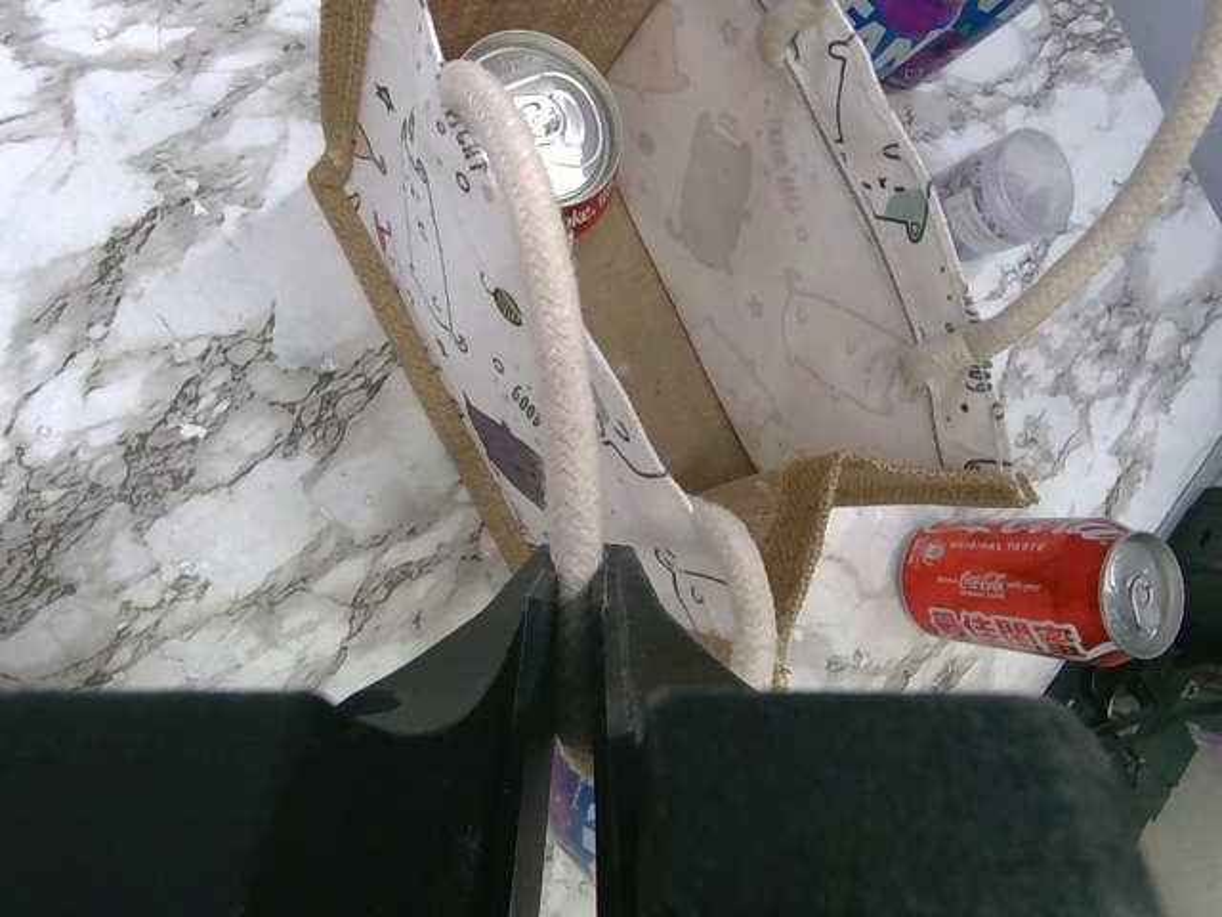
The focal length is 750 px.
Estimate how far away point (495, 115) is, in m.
0.143
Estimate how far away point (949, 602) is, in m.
0.374
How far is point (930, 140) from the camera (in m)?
0.446
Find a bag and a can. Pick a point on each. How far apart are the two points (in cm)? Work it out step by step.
Bag: pixel (468, 342), depth ≈ 24.8 cm
Can: pixel (1083, 591), depth ≈ 31.1 cm
Gap in the image plane ≈ 26.2 cm
Depth gap = 31.1 - 24.8 = 6.3 cm
Straight-line distance = √(gap in the image plane² + depth gap²) = √(26.2² + 6.3²) = 26.9 cm
